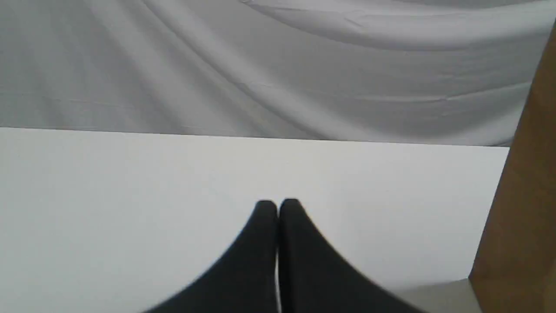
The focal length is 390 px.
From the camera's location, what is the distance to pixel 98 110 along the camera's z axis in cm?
132.9

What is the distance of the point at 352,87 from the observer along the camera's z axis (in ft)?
3.994

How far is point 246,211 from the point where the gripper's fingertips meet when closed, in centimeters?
39.8

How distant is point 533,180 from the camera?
0.321 m

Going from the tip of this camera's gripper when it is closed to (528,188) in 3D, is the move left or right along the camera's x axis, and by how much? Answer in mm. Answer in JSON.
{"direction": "right", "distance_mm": 210}

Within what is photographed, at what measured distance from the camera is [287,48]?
3.838 ft

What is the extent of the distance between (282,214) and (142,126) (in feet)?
4.351

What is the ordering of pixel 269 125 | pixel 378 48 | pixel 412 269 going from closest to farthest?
pixel 412 269, pixel 378 48, pixel 269 125

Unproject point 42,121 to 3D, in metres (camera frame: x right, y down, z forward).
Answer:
(-0.796, -0.041, 1.359)

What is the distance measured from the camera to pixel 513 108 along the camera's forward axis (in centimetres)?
123.7

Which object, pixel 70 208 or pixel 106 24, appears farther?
pixel 106 24

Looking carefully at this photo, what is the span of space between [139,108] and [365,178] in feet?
3.104

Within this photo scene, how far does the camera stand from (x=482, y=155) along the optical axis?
68.7 centimetres

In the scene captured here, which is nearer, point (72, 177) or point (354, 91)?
point (72, 177)

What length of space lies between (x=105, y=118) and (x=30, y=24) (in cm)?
35.6

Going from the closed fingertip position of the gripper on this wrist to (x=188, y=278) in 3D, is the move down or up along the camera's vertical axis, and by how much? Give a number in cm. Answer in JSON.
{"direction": "down", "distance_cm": 11.8}

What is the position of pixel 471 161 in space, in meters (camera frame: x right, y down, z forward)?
(0.333, 0.047, 0.664)

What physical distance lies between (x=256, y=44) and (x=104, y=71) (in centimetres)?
50.5

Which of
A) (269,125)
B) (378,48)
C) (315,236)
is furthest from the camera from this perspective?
(269,125)

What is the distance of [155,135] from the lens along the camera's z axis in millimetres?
722

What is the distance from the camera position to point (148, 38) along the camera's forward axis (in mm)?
1203

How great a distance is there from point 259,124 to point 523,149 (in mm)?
1012

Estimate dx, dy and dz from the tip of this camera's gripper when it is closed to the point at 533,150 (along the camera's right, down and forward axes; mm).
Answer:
(213, -16, 203)

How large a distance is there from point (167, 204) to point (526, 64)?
1114mm

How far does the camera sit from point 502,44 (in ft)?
3.645

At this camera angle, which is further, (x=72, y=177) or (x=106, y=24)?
(x=106, y=24)

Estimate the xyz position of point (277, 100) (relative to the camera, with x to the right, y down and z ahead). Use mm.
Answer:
(14, -109, 1263)
